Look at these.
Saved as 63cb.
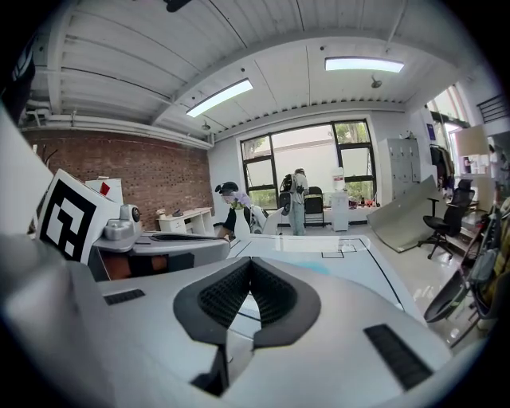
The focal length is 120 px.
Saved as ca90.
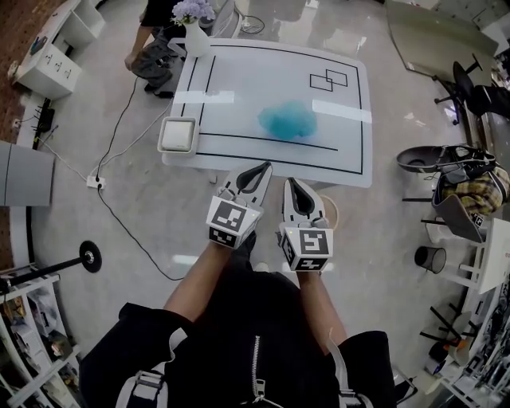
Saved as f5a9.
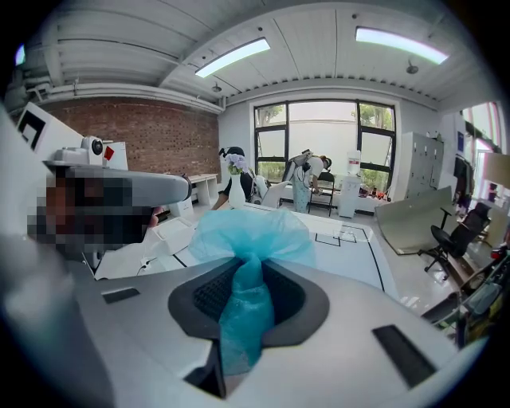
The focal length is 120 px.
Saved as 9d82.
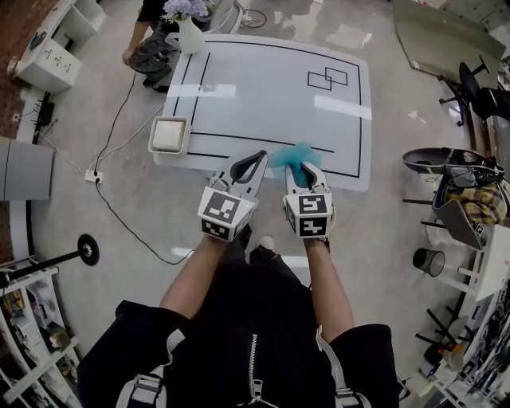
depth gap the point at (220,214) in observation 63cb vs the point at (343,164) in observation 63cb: 1.23 m
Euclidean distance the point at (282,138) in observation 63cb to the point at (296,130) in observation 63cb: 0.42 m
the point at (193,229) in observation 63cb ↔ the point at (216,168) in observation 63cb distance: 1.95 m
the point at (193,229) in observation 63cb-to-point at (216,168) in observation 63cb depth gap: 0.76 m
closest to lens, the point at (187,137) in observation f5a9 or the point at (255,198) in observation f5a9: the point at (255,198) in observation f5a9
